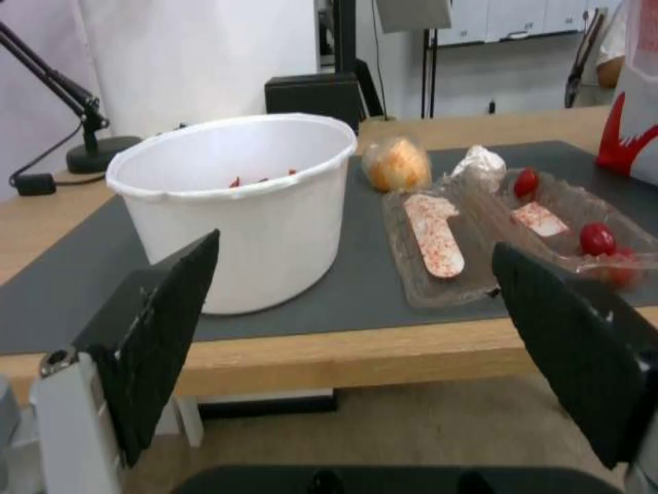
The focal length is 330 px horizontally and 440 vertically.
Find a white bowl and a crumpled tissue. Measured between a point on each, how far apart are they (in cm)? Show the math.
White bowl: at (236, 206), depth ≈ 25.8 cm
Crumpled tissue: at (482, 165), depth ≈ 46.6 cm
Gap across the image ≈ 29.5 cm
Depth gap = 46.6 − 25.8 = 20.8 cm
Distance = √(gap across the image² + depth gap²) = √(29.5² + 20.8²) = 36.1 cm
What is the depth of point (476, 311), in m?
0.28
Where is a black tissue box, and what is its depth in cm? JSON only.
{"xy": [312, 93], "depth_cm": 71.1}
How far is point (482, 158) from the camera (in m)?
0.47
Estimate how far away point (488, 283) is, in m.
0.30
